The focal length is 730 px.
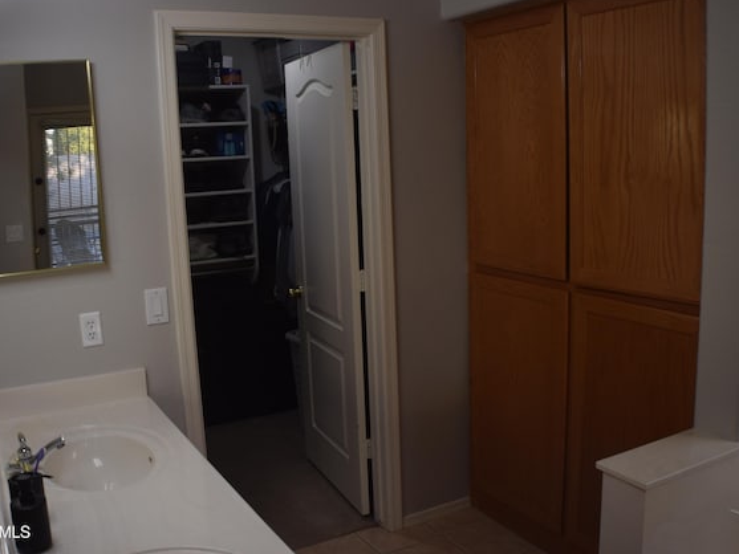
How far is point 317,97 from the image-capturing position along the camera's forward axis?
326cm

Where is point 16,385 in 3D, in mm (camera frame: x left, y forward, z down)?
(1146, 2366, 351)

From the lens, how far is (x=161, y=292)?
2576 mm

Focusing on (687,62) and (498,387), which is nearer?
(687,62)

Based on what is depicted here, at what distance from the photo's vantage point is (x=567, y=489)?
9.28ft

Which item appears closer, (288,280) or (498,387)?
(498,387)

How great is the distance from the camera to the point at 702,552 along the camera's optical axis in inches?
77.0

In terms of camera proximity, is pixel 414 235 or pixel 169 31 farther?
pixel 414 235

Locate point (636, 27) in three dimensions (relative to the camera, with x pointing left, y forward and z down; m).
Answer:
(-0.85, 2.35, -0.80)

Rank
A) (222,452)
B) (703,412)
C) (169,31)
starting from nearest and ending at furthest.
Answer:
(703,412), (169,31), (222,452)

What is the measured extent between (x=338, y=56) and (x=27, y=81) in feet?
4.07

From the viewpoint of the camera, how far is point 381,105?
2.91 metres

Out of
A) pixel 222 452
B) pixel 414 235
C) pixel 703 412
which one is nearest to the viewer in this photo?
pixel 703 412

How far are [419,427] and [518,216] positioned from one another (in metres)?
1.02

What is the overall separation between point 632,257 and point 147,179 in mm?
1660

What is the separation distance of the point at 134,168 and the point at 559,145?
4.94 ft

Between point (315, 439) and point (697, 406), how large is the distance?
2.15 m

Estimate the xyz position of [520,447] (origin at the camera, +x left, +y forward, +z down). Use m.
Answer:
(-0.62, 3.04, 0.70)

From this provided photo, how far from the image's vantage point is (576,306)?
2.69 meters

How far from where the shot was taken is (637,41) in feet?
7.71

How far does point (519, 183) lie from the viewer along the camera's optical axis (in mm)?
2867

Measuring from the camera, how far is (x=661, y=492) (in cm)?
181

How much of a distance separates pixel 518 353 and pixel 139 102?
1729mm
